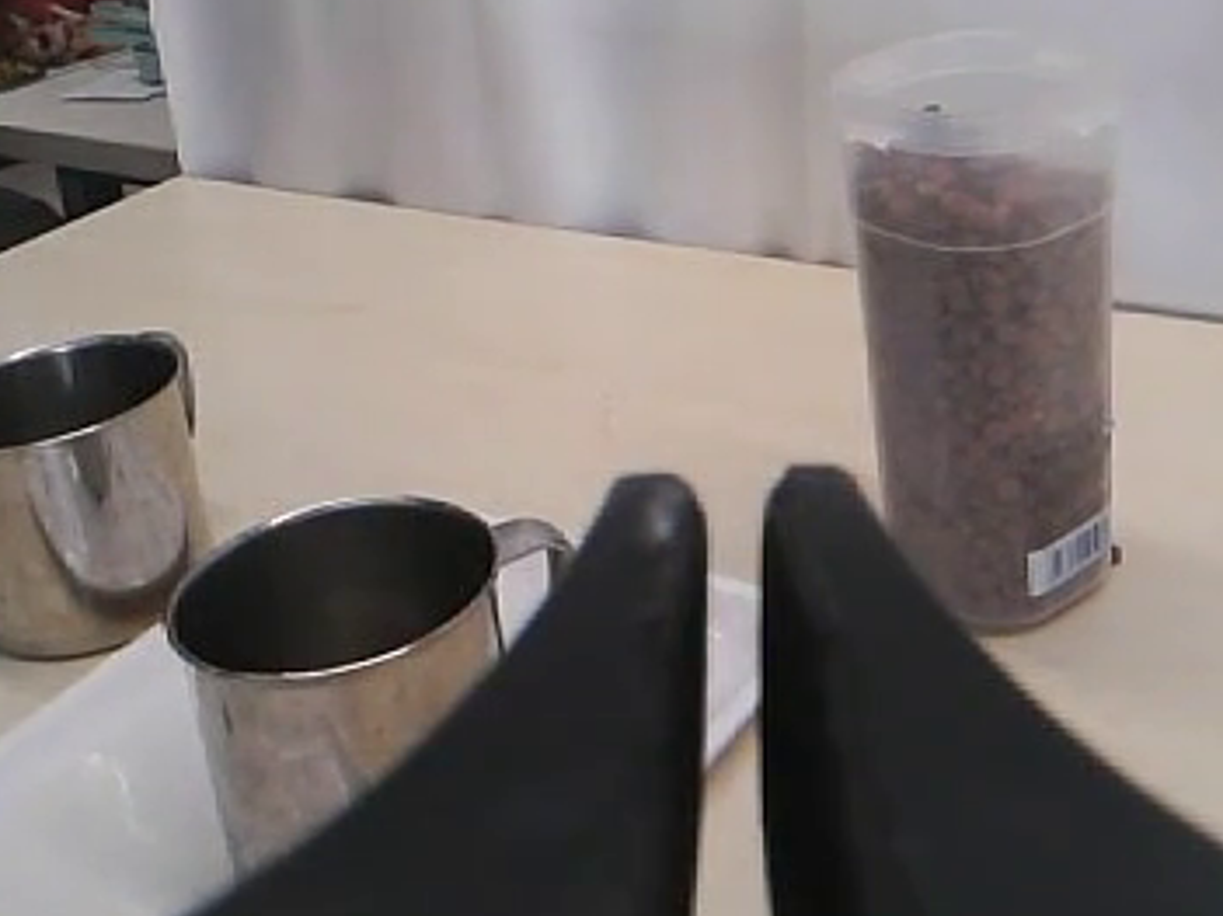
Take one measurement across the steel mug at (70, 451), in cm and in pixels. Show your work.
Actual span ≈ 10.0 cm
Edge pixels: (36, 348), (132, 636)
Span in pixels = sqrt((132 - 36)^2 + (636 - 348)^2) = 304 px
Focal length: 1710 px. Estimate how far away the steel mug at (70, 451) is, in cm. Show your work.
Distance from the camera = focal length * actual span / span in pixels = 1710 * 10.0 / 304 = 56.2 cm
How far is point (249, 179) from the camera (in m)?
1.013
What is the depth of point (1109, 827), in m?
0.072
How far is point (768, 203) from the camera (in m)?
0.820
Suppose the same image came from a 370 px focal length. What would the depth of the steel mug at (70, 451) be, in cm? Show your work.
Distance from the camera = focal length * actual span / span in pixels = 370 * 10.0 / 304 = 12.2 cm
